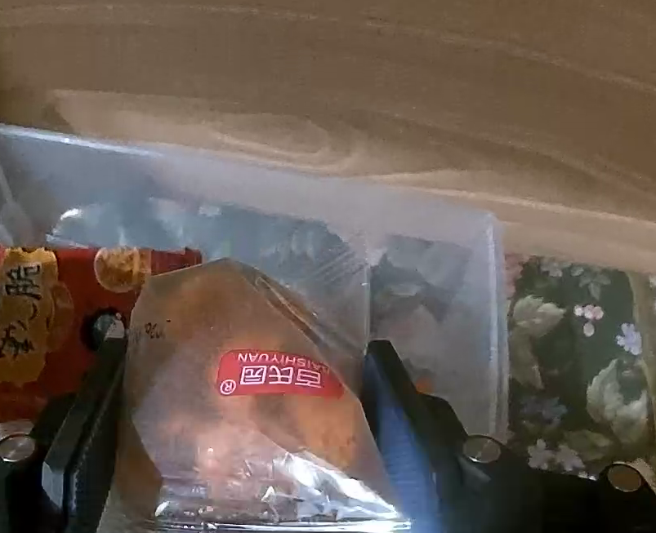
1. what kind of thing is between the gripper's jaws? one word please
packet
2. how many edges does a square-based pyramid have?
eight edges
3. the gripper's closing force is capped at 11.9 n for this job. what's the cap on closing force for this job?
the closing force is capped at 11.9 n.
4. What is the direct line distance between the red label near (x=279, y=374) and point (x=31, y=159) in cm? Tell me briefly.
distance from the red label near (x=279, y=374) to point (x=31, y=159) is roughly 19.8 centimeters
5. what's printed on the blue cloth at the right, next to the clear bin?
the cloth there is actually dark green, with flowers and leaves on it.
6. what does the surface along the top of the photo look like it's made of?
wood, or a wood-look finish
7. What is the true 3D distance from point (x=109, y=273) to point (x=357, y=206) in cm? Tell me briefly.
The vector from point (x=109, y=273) to point (x=357, y=206) has a length of 11.0 centimeters.
